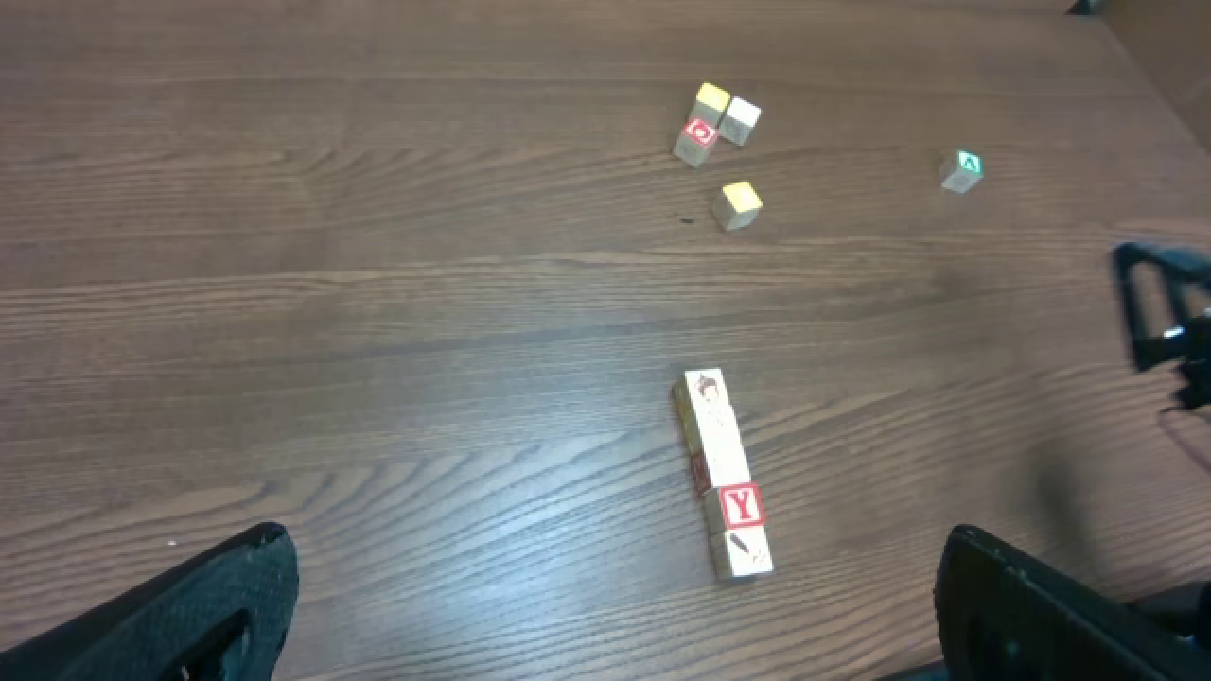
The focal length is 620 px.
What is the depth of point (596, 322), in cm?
50.6
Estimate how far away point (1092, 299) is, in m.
0.648
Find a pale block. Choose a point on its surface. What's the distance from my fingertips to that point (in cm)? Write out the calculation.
Where the fingertips would meet: at (602, 559), depth ~ 9.5 cm
Pale block: at (742, 557), depth ~ 41.7 cm
Ahead = object depth - fingertip depth = 41.7 - 9.5 = 32.2 cm
Right of the fingertips ~ 9.2 cm
Down from the fingertips ~ 11.2 cm
Total distance = sqrt(ahead**2 + right**2 + down**2) = sqrt(32.2**2 + 9.2**2 + 11.2**2) = 35.3 cm
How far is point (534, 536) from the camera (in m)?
0.422
